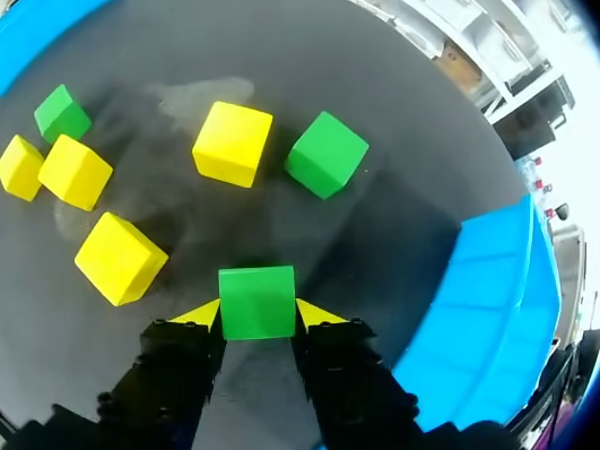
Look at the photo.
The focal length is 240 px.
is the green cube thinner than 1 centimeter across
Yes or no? No.
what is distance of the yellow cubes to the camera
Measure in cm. 9.8 centimeters.
